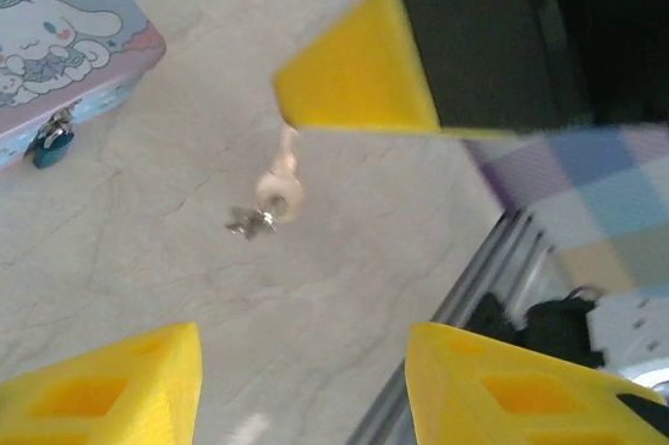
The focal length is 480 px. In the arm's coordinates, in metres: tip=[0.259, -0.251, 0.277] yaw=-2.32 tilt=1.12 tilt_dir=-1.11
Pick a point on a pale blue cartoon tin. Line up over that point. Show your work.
Pale blue cartoon tin: pixel (3, 5)
Going straight down, the gripper lands at: (33, 421)
Offset right in the image ≈ -0.086 m
Offset up in the image ≈ 0.205 m
Image right, in the arm's axes = (cos(yaw), sin(yaw)) = (cos(-2.32), sin(-2.32)) = (-0.681, -0.732)
Image up, in the arm's axes = (-sin(yaw), cos(yaw)) = (0.732, -0.681)
Move = offset right × image right + offset up × image up = -0.086 × (-0.681, -0.732) + 0.205 × (0.732, -0.681) = (0.209, -0.077) m
Goal = tip + move = (0.259, -0.251) + (0.209, -0.077) = (0.468, -0.328) m
Distance to move = √(0.209² + (-0.077)²) = 0.223 m
Lined up before the move (within 0.02 m)? 0.223 ≥ 0.02, so no
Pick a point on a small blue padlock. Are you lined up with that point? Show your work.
Small blue padlock: pixel (49, 143)
Going straight down, the gripper lands at: (33, 421)
Offset right in the image ≈ -0.038 m, after correcting for the viewing angle (in raw pixels, the point is right of the landing spot)
Offset up in the image ≈ 0.153 m
Image right, in the arm's axes = (cos(yaw), sin(yaw)) = (cos(-2.32), sin(-2.32)) = (-0.681, -0.732)
Image up, in the arm's axes = (-sin(yaw), cos(yaw)) = (0.732, -0.681)
Move = offset right × image right + offset up × image up = -0.038 × (-0.681, -0.732) + 0.153 × (0.732, -0.681) = (0.138, -0.076) m
Goal = tip + move = (0.259, -0.251) + (0.138, -0.076) = (0.397, -0.327) m
Distance to move = √(0.138² + (-0.076)²) = 0.158 m
Lined up (within 0.02 m)? 0.158 ≥ 0.02, so no
